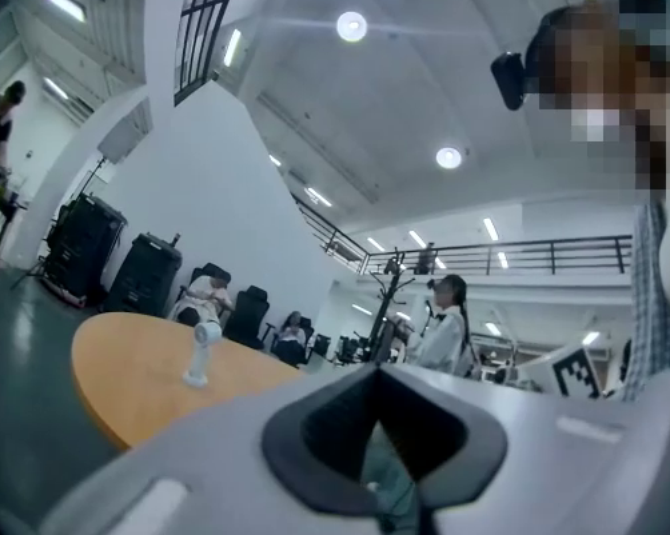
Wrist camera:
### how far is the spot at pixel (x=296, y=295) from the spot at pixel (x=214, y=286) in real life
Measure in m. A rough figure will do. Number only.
1.2

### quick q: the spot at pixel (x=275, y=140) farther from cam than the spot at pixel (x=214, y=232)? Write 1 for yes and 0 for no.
1

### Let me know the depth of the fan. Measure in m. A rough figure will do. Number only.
0.4

